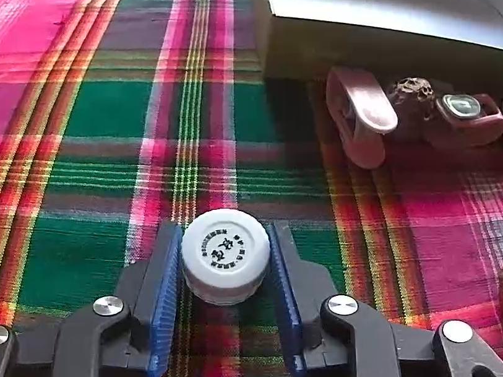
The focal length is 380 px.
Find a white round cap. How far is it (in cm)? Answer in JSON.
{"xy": [224, 246], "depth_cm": 11.1}
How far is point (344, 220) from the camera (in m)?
0.136
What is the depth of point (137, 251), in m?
0.126
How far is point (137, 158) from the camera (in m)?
0.152
